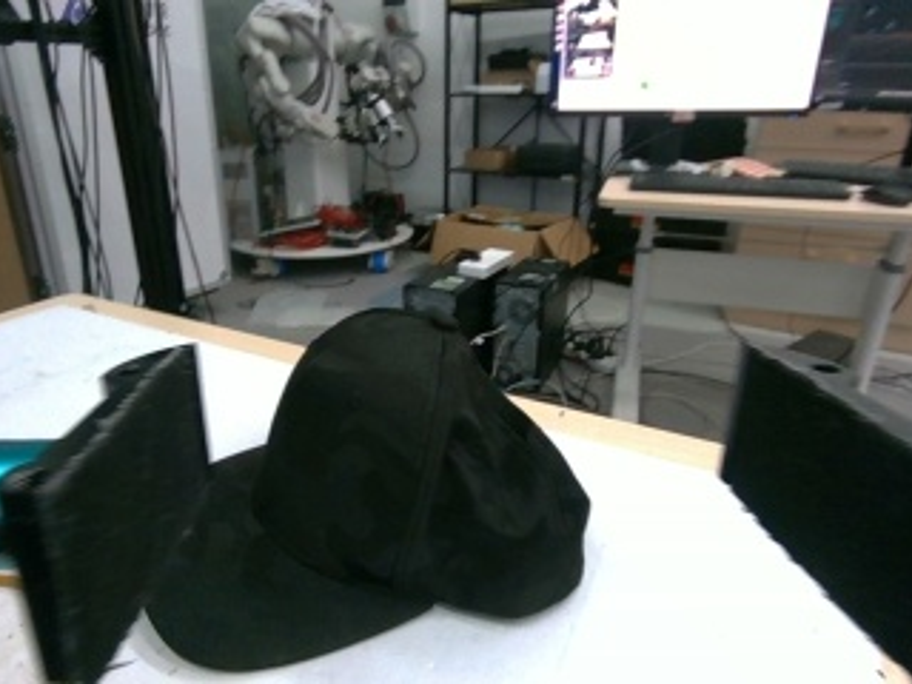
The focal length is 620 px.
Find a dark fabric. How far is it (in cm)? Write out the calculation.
Location: (417, 494)
Opposite edges: (325, 337), (382, 628)
Size in pixels = √((382 - 325)² + (628 - 337)²) = 297 px
Physical size ≈ 14.9 cm
Depth = focal length × physical size / size in pixels = 620 × 14.9 / 297 = 31.1 cm
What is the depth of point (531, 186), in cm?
332.0
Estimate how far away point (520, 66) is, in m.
3.008
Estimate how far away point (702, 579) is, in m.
0.319
